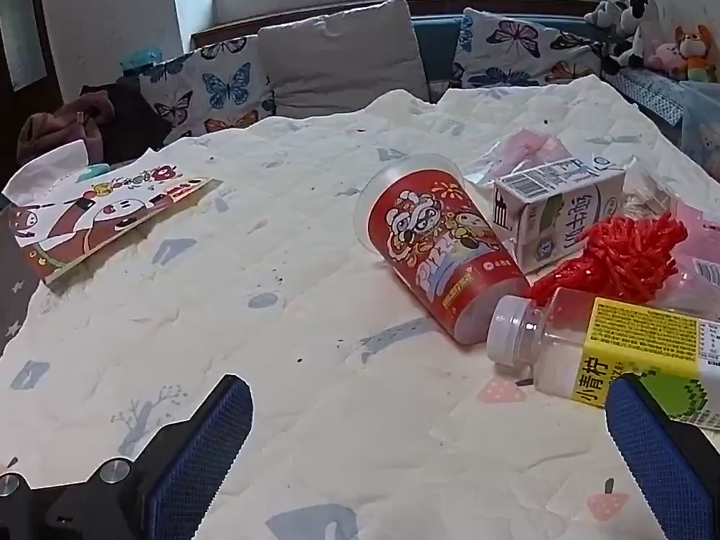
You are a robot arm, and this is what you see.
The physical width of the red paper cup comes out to 6.5 centimeters.
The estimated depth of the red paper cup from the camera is 27.6 centimeters.
